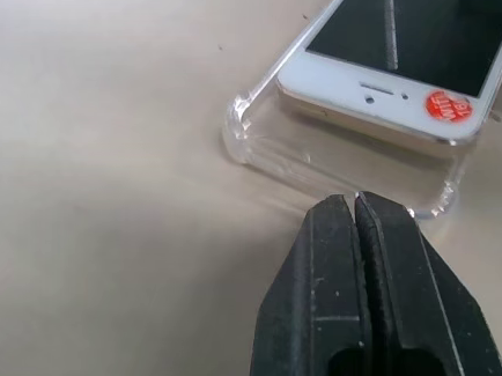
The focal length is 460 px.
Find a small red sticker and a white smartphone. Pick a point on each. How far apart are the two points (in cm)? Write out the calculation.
Small red sticker: pixel (447, 109), depth ≈ 11.1 cm
White smartphone: pixel (406, 54), depth ≈ 12.3 cm
Difference across the image ≈ 1.8 cm
Depth difference = 12.3 − 11.1 = 1.2 cm
Straight-line distance = √(difference across the image² + depth difference²) = √(1.8² + 1.2²) = 2.2 cm
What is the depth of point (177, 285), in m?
0.10
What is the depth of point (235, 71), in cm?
13.3
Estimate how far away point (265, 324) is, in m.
0.06
